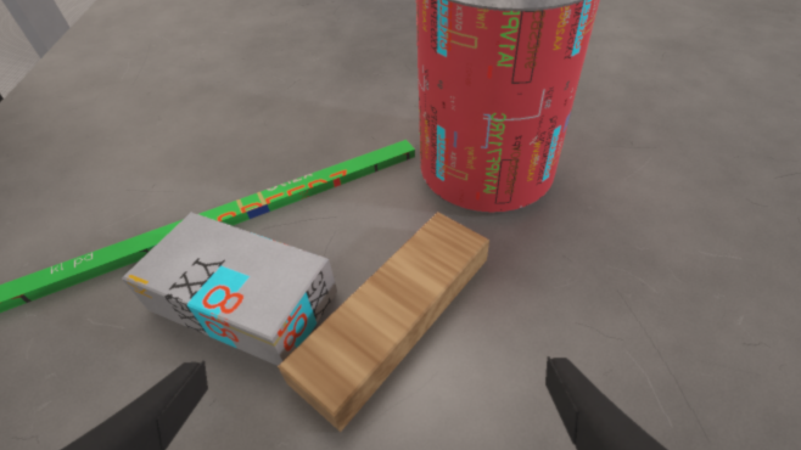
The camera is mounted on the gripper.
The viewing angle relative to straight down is 42 degrees.
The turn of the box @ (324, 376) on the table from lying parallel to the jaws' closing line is 51 degrees.
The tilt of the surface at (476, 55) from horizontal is 90 degrees.
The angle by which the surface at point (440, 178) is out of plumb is 0 degrees.
